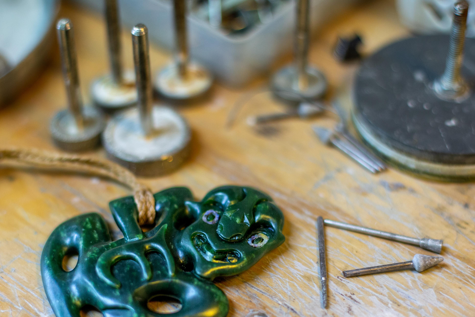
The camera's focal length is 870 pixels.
Can you estimate how long the metal drill bit at <388, 236> is? Roughly is fine.
0.04 m
Grasp planning: width of the round metal foot at <150, 145>? Roughly is fine.
0.03 m
The metal disc at <445, 122> to the green jade pendant at <155, 268>, how far? Roughly is fine.
0.13 m
